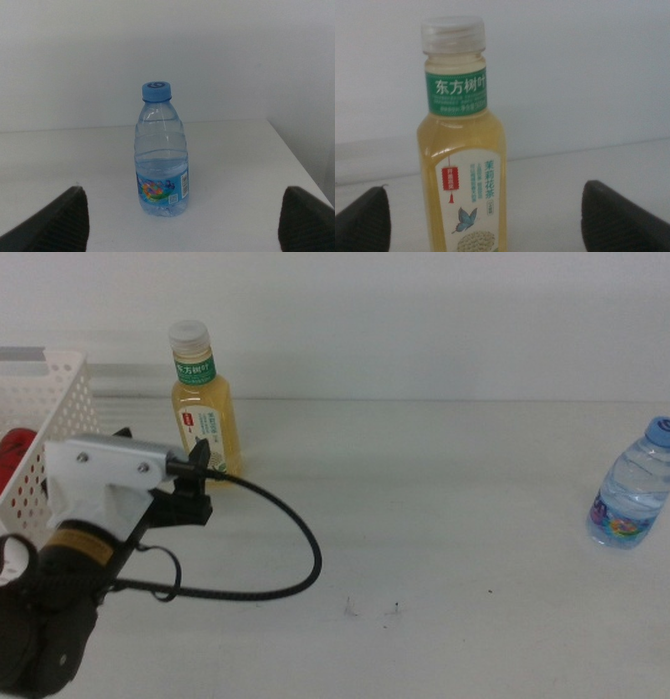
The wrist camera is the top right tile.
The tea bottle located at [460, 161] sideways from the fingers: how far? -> 1.4 centimetres to the left.
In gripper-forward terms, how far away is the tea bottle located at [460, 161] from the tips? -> 8.6 centimetres.
